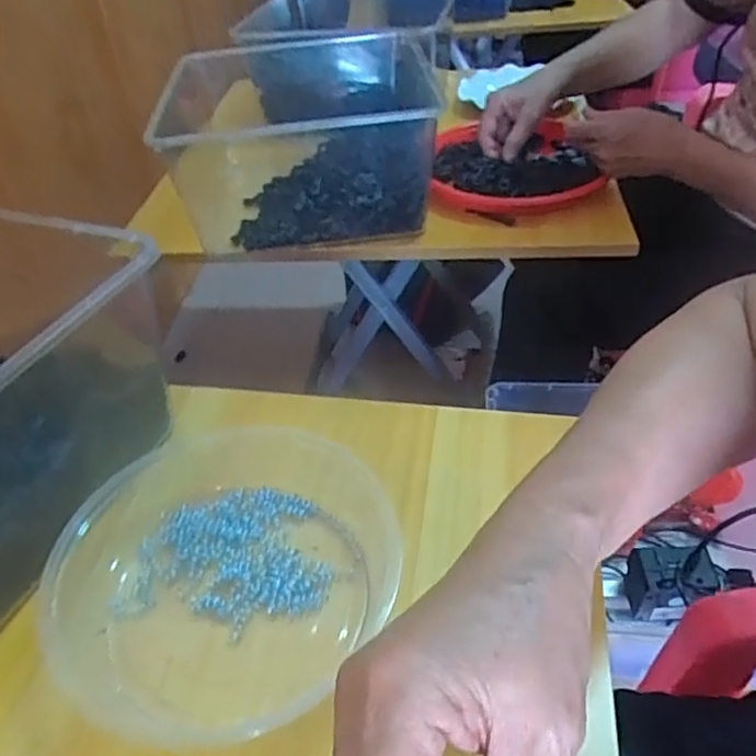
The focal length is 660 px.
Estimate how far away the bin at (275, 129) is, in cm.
80.1
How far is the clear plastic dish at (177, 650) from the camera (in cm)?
37.9
